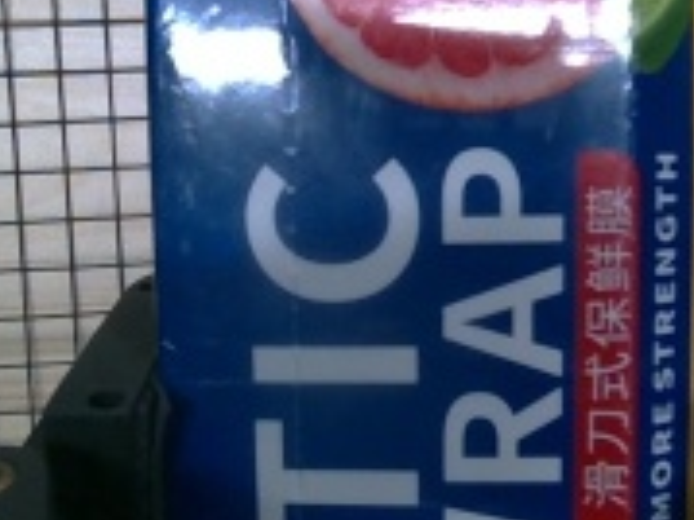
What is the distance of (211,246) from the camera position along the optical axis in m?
0.068

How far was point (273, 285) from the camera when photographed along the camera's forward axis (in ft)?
0.221

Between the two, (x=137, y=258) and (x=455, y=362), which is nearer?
(x=455, y=362)

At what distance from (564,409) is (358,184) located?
25 mm

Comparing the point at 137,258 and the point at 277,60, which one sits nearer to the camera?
the point at 277,60

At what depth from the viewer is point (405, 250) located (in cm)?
6.6

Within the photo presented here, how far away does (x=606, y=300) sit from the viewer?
0.221 feet

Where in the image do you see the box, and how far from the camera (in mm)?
(409,292), 67 mm

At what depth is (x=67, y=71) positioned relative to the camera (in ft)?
0.733

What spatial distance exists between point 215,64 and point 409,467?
0.036 meters

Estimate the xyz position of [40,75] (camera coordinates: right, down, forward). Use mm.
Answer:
(-81, -49, 222)

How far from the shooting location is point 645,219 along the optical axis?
6.7cm

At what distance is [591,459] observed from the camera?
0.069 meters

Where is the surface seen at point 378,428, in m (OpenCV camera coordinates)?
(0.003, 0.014, 0.068)

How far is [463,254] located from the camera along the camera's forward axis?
66 mm
